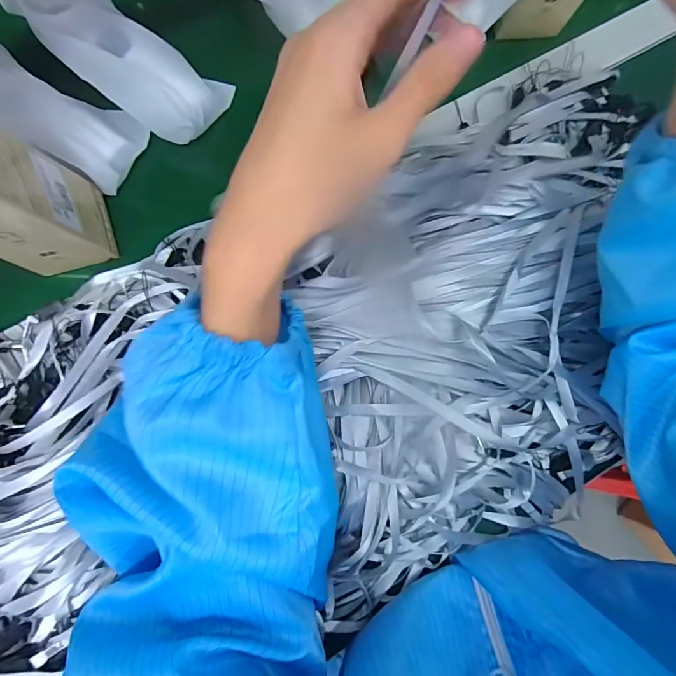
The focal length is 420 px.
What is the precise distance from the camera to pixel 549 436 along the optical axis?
1.058 feet

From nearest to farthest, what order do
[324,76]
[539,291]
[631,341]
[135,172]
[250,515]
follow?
[324,76] → [250,515] → [631,341] → [539,291] → [135,172]

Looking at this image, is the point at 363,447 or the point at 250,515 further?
the point at 363,447

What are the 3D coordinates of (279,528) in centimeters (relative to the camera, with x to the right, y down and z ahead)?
(-2.9, 9.4, 21.3)

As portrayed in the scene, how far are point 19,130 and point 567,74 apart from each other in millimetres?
458

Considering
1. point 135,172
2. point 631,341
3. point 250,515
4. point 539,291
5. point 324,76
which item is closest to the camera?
point 324,76

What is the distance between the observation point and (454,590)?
303mm

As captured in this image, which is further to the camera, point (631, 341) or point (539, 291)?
point (539, 291)

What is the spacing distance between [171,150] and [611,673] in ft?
1.488

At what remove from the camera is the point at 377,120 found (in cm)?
17.0

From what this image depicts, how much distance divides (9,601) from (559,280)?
0.407 m

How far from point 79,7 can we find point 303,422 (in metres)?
0.371

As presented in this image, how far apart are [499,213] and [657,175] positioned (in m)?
0.126

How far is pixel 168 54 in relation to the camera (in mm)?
347

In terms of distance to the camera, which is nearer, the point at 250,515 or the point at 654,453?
the point at 250,515

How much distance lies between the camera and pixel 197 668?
21.5cm

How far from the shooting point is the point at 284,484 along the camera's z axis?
20.9 centimetres

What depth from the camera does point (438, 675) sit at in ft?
0.854

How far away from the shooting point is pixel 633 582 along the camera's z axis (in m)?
0.280

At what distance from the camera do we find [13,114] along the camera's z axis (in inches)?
12.44

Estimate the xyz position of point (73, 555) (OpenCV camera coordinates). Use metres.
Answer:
(-0.157, 0.129, 0.262)

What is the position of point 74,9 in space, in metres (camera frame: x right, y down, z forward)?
(-0.204, -0.256, 0.324)

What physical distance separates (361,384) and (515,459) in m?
0.130
